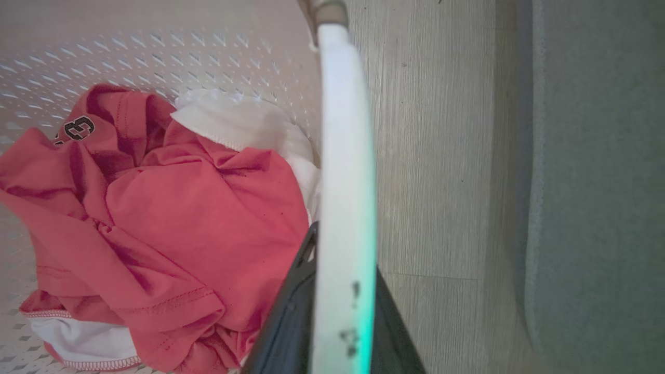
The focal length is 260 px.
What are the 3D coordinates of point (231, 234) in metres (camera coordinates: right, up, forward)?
(-0.065, -0.033, 0.166)

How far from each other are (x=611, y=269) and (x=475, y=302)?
0.715ft

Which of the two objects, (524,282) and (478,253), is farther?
(478,253)

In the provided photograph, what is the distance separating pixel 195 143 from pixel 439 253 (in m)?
0.292

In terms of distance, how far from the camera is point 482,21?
33.9 cm

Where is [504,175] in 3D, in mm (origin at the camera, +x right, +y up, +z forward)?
(214, 11, 316)

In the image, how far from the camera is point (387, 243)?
326 millimetres

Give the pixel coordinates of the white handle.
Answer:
[345, 156]

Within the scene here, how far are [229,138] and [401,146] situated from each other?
0.749 feet

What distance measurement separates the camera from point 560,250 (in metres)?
0.148

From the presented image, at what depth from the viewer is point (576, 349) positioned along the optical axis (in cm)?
13.3

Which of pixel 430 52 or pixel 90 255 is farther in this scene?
pixel 430 52

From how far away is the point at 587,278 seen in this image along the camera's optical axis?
0.425 feet

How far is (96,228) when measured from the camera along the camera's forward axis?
163 millimetres

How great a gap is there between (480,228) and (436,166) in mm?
92

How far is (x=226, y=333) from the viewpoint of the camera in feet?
0.563

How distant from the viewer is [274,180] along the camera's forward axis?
179 mm

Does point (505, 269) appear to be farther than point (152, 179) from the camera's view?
Yes
